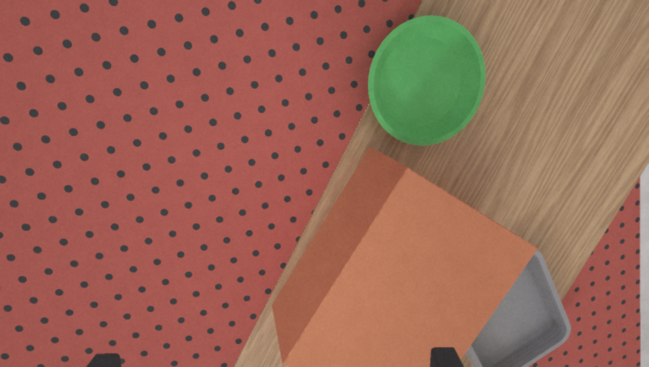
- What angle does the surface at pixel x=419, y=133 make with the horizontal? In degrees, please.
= 51
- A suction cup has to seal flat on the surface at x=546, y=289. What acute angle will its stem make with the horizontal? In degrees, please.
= 1
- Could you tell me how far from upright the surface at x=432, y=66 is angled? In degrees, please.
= 90
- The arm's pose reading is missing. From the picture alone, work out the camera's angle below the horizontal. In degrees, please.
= 70
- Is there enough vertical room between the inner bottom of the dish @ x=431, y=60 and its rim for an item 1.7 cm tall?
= no
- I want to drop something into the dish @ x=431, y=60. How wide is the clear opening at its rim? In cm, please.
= 6.4
